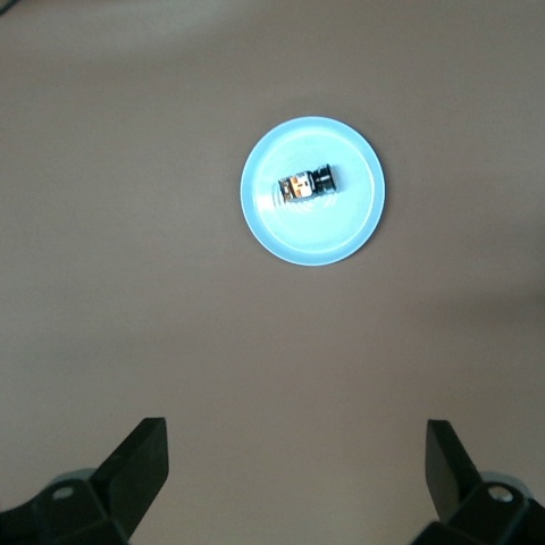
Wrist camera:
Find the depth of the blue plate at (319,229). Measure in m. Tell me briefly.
Somewhere near 0.574 metres.
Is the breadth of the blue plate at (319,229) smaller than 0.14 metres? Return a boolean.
false
